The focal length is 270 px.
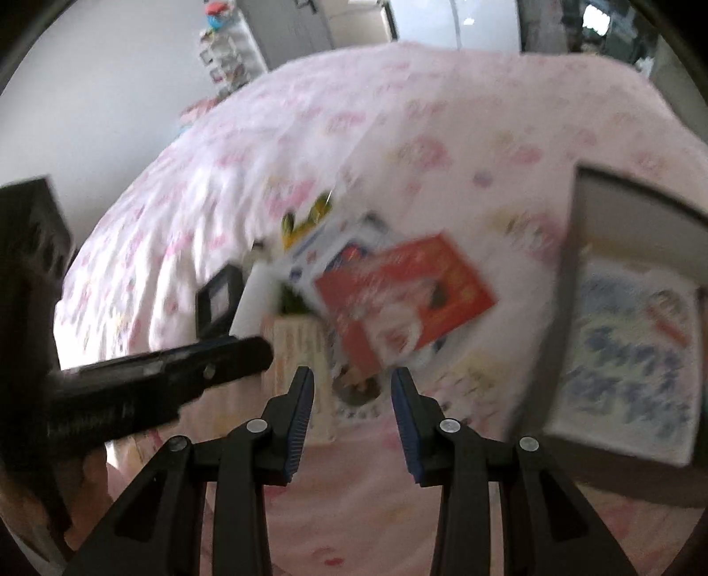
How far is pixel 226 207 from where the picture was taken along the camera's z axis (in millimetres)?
343

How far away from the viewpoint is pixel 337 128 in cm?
40.5

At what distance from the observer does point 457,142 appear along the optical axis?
0.317 meters

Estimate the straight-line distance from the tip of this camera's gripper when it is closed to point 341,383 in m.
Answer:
0.071

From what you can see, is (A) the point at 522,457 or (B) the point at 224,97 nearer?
(A) the point at 522,457

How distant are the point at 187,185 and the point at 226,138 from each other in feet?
0.622

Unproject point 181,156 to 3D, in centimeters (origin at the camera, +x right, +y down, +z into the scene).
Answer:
(-48.3, -42.0, 59.1)

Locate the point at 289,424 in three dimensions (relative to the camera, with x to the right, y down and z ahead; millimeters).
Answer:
(-21, 42, 87)

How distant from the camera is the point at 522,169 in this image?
0.272 metres

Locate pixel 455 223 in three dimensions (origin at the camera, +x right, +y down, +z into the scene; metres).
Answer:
(0.106, -0.081, 0.253)

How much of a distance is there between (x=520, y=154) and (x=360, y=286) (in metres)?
0.314

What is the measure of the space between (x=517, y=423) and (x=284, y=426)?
160 mm

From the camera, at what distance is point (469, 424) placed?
159 millimetres

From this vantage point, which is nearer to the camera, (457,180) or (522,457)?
(522,457)

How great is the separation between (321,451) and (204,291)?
0.204m

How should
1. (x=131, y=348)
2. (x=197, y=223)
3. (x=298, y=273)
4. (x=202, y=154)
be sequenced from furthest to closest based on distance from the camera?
(x=202, y=154) → (x=197, y=223) → (x=131, y=348) → (x=298, y=273)

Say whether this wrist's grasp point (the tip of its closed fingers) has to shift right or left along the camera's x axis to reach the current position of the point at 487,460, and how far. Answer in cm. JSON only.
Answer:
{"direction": "right", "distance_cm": 4.1}

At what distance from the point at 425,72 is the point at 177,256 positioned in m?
0.681

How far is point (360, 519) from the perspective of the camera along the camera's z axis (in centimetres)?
14.2

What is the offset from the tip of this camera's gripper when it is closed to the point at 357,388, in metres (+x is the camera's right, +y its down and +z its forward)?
(0.004, 0.025, 0.063)

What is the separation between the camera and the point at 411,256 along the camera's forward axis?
21.5 cm

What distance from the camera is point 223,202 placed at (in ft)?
1.153

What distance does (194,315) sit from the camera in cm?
26.6

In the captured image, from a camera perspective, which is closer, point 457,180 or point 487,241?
point 487,241

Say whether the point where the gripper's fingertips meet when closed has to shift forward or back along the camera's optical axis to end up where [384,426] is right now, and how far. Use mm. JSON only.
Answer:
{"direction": "forward", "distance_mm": 45}

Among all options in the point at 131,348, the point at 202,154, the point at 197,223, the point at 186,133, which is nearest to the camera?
the point at 131,348

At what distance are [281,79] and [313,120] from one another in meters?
0.599
